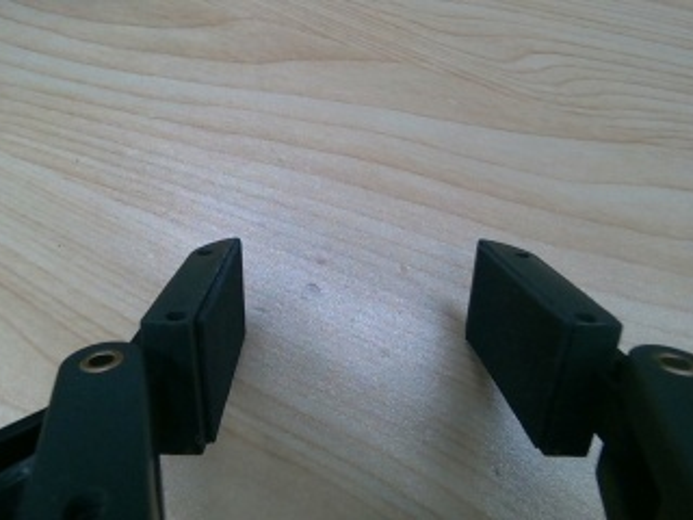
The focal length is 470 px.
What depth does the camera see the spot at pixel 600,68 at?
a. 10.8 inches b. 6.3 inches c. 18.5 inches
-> b
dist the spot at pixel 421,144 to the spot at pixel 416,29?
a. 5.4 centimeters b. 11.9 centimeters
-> a
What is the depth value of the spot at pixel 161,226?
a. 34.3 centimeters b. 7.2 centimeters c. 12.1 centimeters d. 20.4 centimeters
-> c
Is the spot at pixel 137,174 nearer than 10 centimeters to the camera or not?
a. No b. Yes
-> a
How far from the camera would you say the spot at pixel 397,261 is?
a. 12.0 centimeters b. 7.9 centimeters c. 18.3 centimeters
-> a
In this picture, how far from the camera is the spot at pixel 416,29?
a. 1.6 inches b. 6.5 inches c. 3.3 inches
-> b
